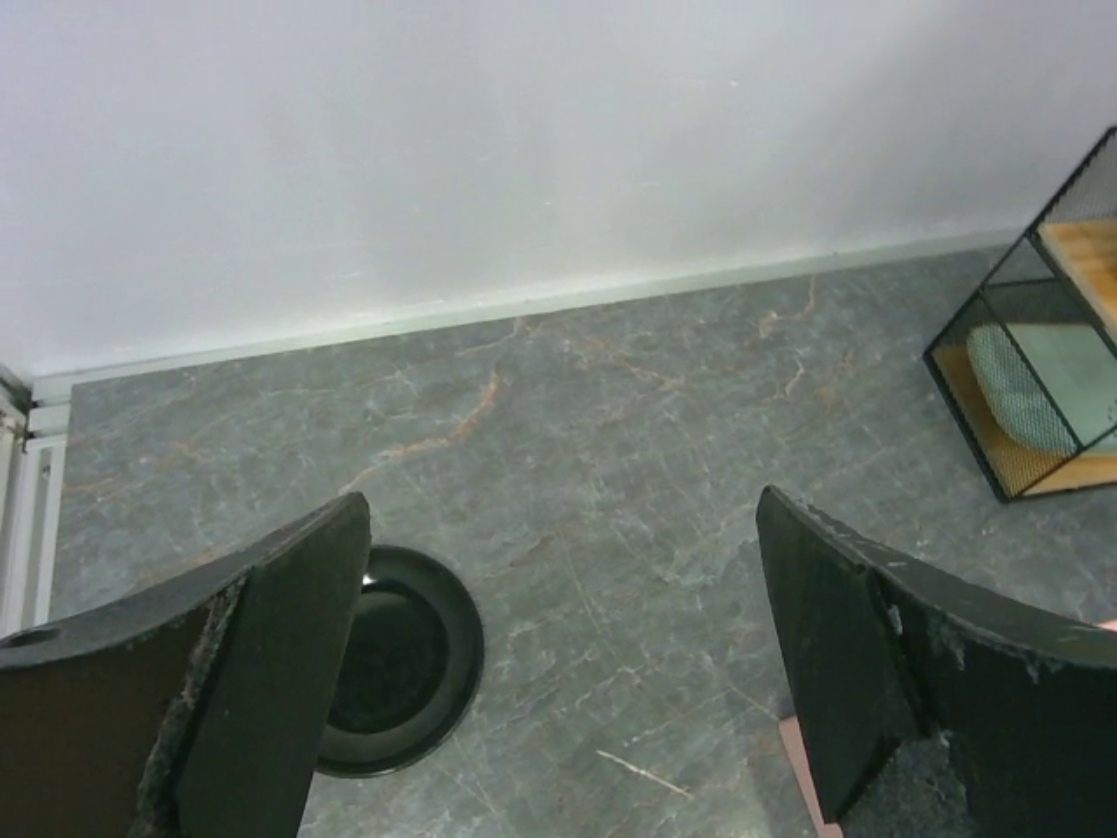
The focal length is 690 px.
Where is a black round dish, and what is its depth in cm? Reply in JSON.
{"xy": [412, 664], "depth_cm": 46.7}
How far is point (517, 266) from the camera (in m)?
0.614
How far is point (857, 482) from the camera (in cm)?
57.5
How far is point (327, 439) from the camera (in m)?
0.554
